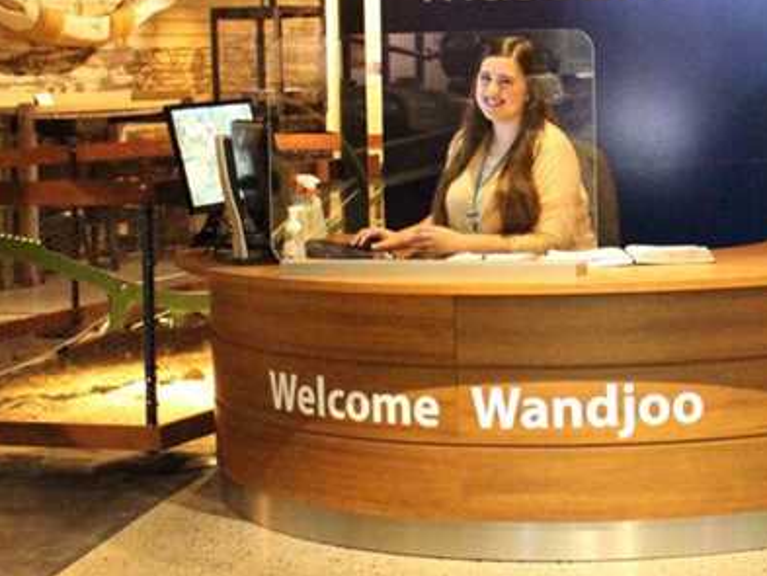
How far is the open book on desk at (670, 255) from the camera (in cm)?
603.1
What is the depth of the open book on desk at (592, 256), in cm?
585.5
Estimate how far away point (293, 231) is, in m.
6.180
